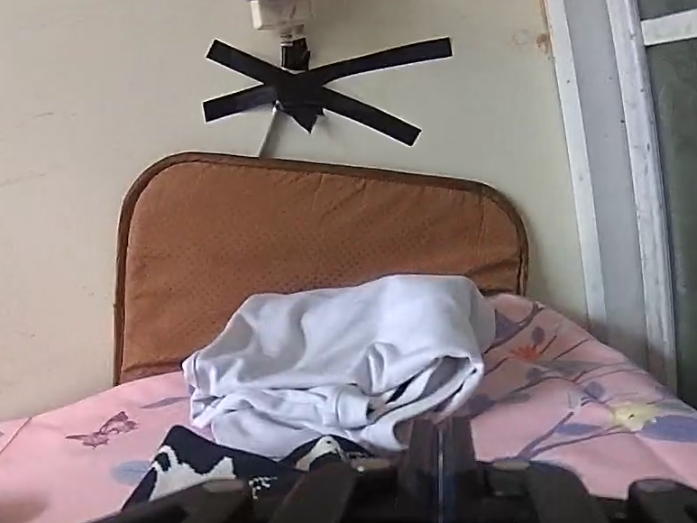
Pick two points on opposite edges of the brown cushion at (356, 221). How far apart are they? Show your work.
Real size ≈ 36.1 cm
Edges: (118, 275), (495, 191)
Apparent size = √((495 - 118)² + (275 - 191)²) = 386 px
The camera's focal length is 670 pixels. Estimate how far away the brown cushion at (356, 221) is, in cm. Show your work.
Distance = focal length × real size / apparent size = 670 × 36.1 / 386 = 62.7 cm
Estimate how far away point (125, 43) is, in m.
0.539
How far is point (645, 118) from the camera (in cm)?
57.1
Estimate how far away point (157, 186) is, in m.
0.558
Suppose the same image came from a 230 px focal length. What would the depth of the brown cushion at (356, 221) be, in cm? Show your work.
Distance = focal length × real size / apparent size = 230 × 36.1 / 386 = 21.5 cm
